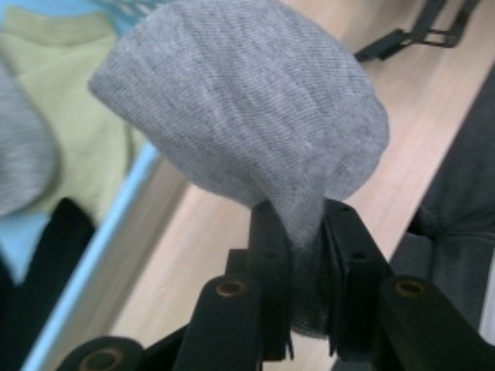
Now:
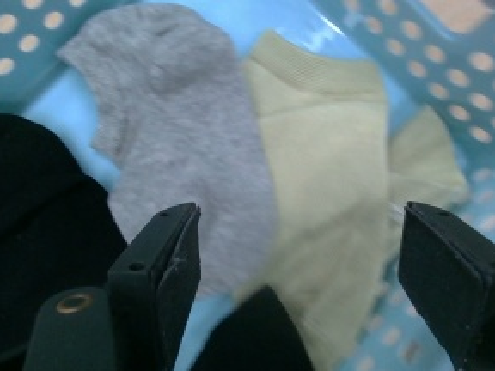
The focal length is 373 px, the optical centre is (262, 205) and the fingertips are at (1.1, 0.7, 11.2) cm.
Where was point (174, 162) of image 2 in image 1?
out of view
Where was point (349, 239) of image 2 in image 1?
[110, 147]
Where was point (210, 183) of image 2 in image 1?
out of view
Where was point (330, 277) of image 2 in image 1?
[105, 178]
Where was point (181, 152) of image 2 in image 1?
out of view
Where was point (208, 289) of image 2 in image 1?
[10, 207]
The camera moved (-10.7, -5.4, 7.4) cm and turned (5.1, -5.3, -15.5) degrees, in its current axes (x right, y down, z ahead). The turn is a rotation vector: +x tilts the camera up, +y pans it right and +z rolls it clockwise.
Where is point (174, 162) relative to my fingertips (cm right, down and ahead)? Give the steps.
In image 1: out of view, so can't triangulate
Depth: about 17.0 cm
Right of the camera = (x - centre x) * depth / focal length = (174 - 262) * 17.0 / 373 = -4.0 cm
Down from the camera = (y - centre y) * depth / focal length = (162 - 205) * 17.0 / 373 = -2.0 cm
From the fingertips = (right, down, depth) - fingertips = (-4.0, -2.0, 17.0) - (1.1, 0.7, 11.2) = (-5.1, -2.7, 5.8) cm
Between the fingers? no
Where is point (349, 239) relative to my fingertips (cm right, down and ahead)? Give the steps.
In image 1: (110, 147)
Lens distortion: small
With the camera's turn undone = (110, 147) rotated by (-5.1, 5.3, 15.5) degrees = (166, 149)
Shift in x = 166 - 349 = -183 px
Pixels from centre = 166 - 262 = -96 px
Depth = (focal length * move right - pixels from centre * move ahead) / shift = (373 * (-10.7) - (-96) * 7.4) / (-183) = (-3991.1 - (-710.4)) / (-183) = -3280.7 / (-183) = 17.9 cm
Right of the camera = (x - centre x) * depth / focal length = (349 - 262) * 17.9 / 373 = 4.2 cm
Down from the camera = (y - centre y) * depth / focal length = (239 - 205) * 17.9 / 373 = 1.6 cm
From the fingertips = (right, down, depth) - fingertips = (4.2, 1.6, 17.9) - (1.1, 0.7, 11.2) = (3.1, 0.9, 6.7) cm
Between the fingers? no
